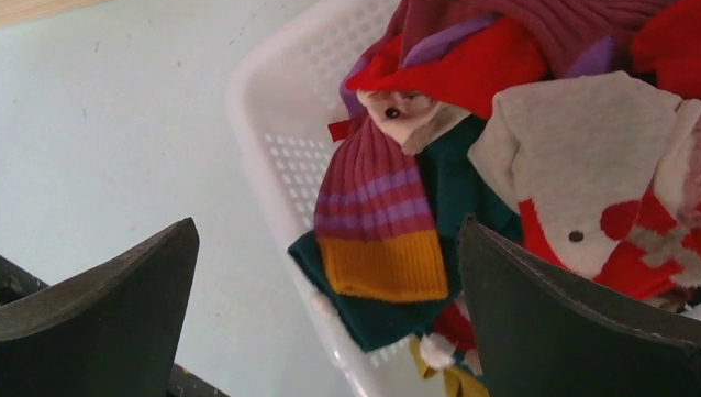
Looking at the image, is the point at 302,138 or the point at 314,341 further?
the point at 314,341

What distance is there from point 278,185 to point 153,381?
7.40 inches

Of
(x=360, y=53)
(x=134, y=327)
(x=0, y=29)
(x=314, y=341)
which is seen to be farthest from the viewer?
(x=0, y=29)

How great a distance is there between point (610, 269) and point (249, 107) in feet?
0.734

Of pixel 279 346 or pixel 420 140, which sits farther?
pixel 279 346

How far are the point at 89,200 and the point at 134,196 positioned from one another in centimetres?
5.3

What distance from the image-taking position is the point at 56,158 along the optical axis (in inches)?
18.35

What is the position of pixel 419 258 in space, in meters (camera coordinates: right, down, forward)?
(0.039, 0.035, 0.278)

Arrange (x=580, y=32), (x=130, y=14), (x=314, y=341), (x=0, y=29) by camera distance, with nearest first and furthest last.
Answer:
(x=580, y=32)
(x=314, y=341)
(x=130, y=14)
(x=0, y=29)

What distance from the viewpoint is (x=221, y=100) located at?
42.5cm

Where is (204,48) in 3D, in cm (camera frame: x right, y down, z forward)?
(-13.7, -14.1, 43.4)

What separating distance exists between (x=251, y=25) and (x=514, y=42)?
26.3 cm

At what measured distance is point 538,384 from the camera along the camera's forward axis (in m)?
0.095

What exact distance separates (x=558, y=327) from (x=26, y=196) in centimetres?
53.5

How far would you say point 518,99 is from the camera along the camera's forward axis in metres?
0.204

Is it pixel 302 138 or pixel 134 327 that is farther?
pixel 302 138

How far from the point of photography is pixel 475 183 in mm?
272

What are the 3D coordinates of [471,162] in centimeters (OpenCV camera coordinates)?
(7.0, -2.1, 27.6)

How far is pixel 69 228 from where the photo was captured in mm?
454

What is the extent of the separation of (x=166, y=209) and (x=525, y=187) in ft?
1.058

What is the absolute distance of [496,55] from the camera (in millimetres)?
247

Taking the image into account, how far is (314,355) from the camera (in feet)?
1.257

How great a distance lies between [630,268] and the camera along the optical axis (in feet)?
0.752
